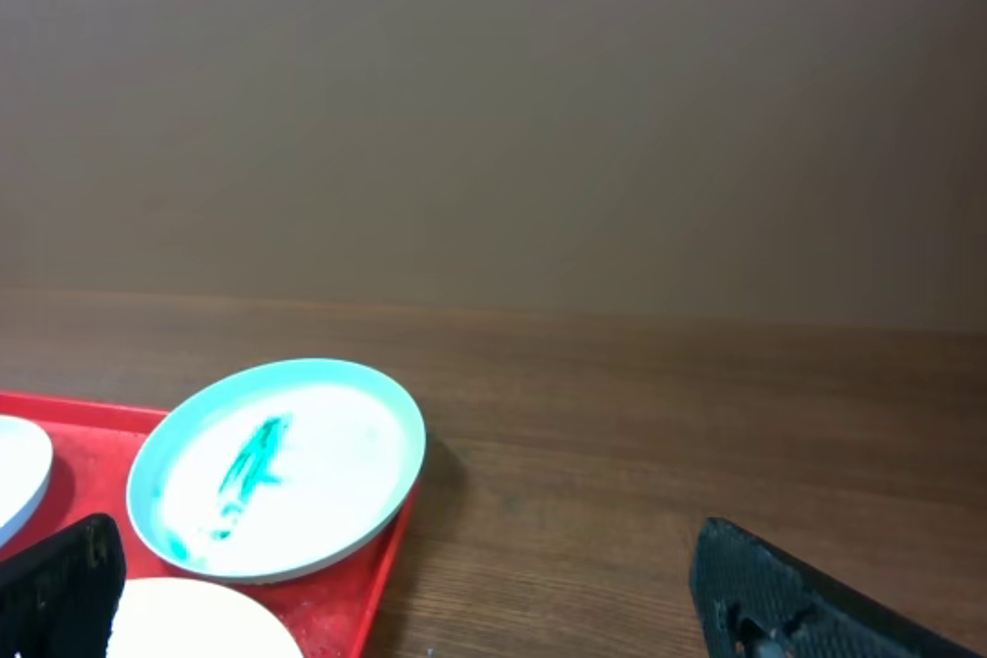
[request] What's the spacing between the jaw tips and the plate at (276, 466) (m)? Leave out the unit.
[reply] 0.300
